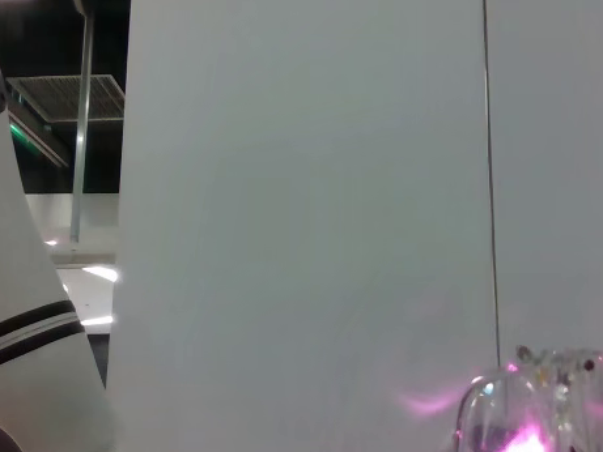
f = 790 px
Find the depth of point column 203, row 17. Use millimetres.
871 mm
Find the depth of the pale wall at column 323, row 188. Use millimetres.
788 mm
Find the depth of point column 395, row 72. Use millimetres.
816 mm
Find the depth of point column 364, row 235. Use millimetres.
766 mm
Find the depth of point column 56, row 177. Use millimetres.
4152 mm
